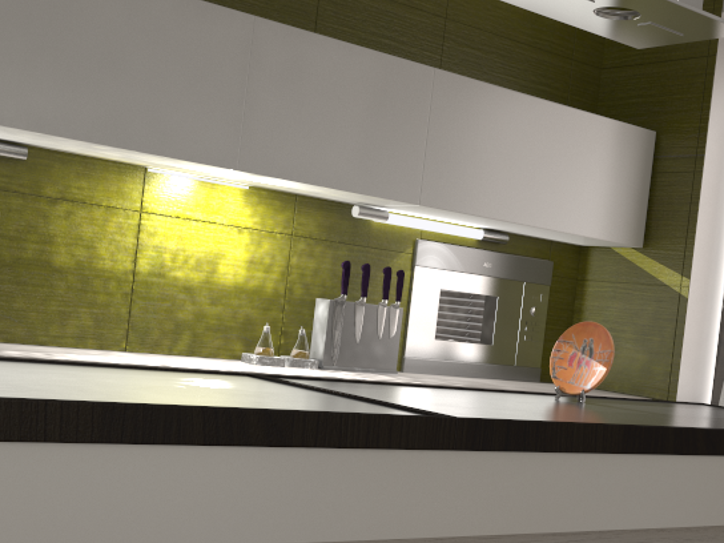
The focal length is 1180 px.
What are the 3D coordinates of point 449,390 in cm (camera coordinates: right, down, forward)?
(20, 27, 264)

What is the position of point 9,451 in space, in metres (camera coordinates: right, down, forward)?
(-0.43, 0.22, 1.48)

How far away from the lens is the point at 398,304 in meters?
3.89

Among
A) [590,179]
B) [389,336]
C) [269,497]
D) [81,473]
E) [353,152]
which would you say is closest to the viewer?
[81,473]

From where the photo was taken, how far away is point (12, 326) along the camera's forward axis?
3.33 m

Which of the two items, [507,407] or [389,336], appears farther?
[389,336]

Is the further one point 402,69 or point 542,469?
point 402,69

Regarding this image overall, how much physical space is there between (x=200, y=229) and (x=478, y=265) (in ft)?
3.64

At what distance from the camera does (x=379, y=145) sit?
142 inches

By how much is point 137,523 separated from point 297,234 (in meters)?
2.31

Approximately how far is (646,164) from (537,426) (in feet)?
8.26

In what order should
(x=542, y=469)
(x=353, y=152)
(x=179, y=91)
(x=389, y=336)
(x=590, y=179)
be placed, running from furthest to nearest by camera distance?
(x=590, y=179) → (x=389, y=336) → (x=353, y=152) → (x=179, y=91) → (x=542, y=469)

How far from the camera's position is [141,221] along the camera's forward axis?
3535 mm

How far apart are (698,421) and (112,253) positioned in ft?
5.86

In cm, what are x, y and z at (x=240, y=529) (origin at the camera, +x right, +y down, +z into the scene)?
(-17, 36, 167)

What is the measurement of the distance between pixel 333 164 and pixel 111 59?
0.72 m

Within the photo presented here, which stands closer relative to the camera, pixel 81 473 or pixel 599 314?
pixel 81 473

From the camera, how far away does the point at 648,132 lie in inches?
169

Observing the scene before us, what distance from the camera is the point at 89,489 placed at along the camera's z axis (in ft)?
5.05

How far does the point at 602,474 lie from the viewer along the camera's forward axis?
209 centimetres

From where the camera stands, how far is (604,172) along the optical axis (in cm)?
417

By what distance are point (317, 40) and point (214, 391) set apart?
176cm

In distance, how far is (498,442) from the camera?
1.94 meters
